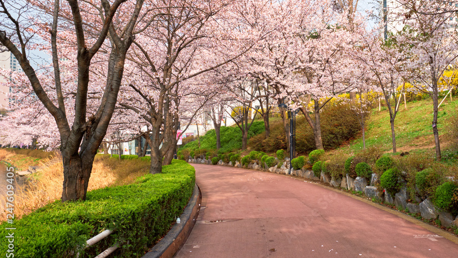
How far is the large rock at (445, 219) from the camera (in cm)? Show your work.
Opposite edges: (446, 212), (446, 227)
True size ≈ 30.6 cm
Size in the image = 227 - 212 = 15 px
Focal length ≈ 340 px
Depth = focal length × true size / size in the image = 340 × 30.6 / 15 = 693.6 cm
